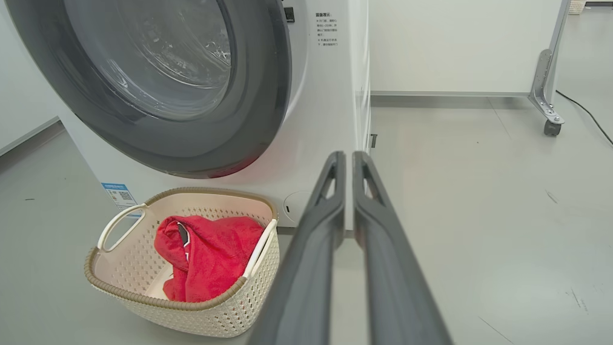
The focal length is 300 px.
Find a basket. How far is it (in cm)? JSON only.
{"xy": [128, 271], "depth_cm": 51.1}
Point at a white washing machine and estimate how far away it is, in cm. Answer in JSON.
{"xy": [190, 14], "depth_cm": 45.7}
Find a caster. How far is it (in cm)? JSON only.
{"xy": [551, 128], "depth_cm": 88.6}
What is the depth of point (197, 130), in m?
0.475
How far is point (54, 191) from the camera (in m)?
0.835
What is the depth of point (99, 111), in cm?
49.4
